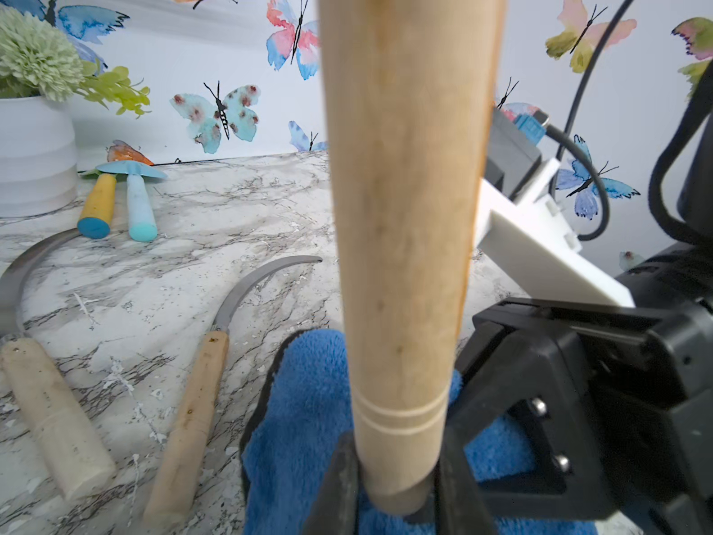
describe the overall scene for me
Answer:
A black gripper holds a pale round handle upright over a marble-patterned tabletop with a fluffy blue cloth on it. Two curved-blade tools lie to the left, with a white vase and two small colourful-handled tools behind them. The wall at the back is white with colourful butterflies.
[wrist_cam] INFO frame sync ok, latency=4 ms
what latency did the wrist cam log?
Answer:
4 ms
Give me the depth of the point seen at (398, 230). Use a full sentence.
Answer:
The estimated depth of the point seen at (398, 230) from the camera is 3.9 cm.
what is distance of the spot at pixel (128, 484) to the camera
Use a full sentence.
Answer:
The spot at pixel (128, 484) appears at a camera distance of 20.6 cm.
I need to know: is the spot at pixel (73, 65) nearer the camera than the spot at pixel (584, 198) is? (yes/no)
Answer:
yes
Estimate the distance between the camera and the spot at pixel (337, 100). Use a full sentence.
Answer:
In camera coordinates, the spot at pixel (337, 100) has a depth of 3.7 cm.
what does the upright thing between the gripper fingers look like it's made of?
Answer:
Light-coloured wood
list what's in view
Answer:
A wooden handle in a black gripper, two curved-blade tools, a blue cloth, two small tools with yellow and light blue handles, a white vase with a flower, some dark cables and a butterfly-patterned wall.
